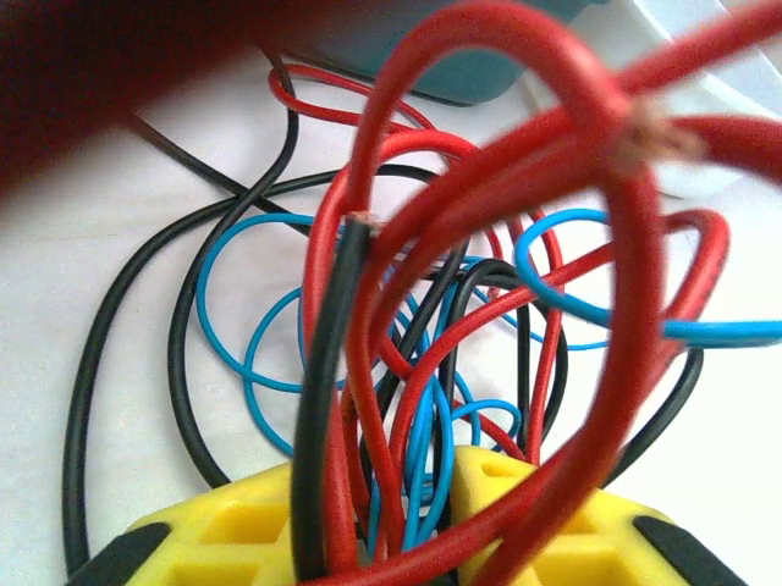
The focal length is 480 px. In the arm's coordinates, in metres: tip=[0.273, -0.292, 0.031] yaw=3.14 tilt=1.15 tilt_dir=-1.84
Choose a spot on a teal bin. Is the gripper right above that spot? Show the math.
Teal bin: pixel (357, 48)
Going straight down, the gripper lands at: (399, 470)
Offset right in the picture ≈ -0.017 m
Offset up in the picture ≈ 0.138 m
Picture right, in the arm's axes = (cos(yaw), sin(yaw)) = (cos(3.14), sin(3.14)) = (-1.000, 0.002)
Picture up, in the arm's axes = (-sin(yaw), cos(yaw)) = (-0.002, -1.000)
Move = offset right × picture right + offset up × picture up = -0.017 × (-1.000, 0.002) + 0.138 × (-0.002, -1.000) = (0.017, -0.138) m
Target = tip + move = (0.273, -0.292) + (0.017, -0.138) = (0.290, -0.430) m
Length of the move = √(0.017² + (-0.138)²) = 0.139 m
Lined up (within 0.02 m)? 0.139 ≥ 0.02, so no
